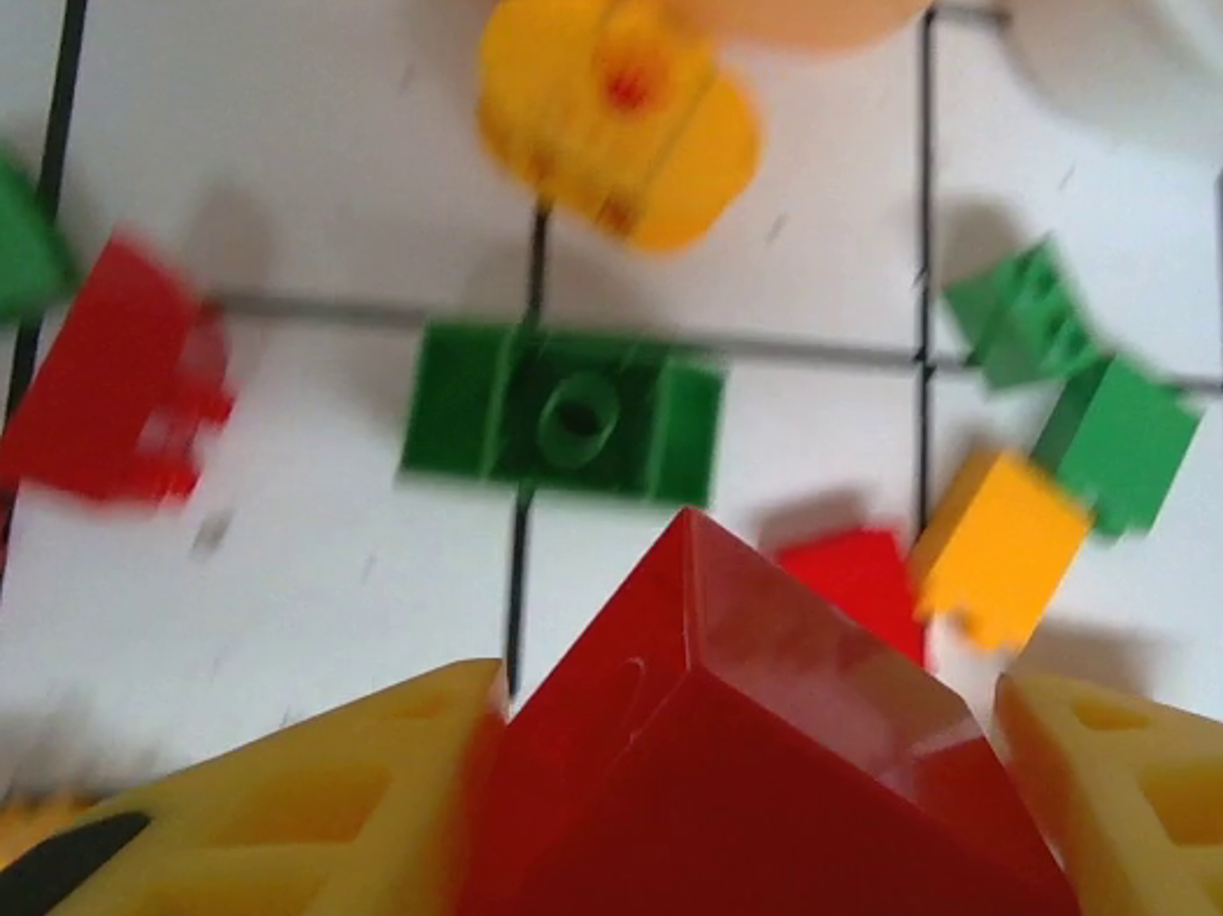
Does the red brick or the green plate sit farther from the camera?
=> green plate
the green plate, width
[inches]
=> 1.1
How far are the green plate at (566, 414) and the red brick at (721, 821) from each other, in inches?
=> 4.5
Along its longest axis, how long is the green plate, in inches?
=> 2.3
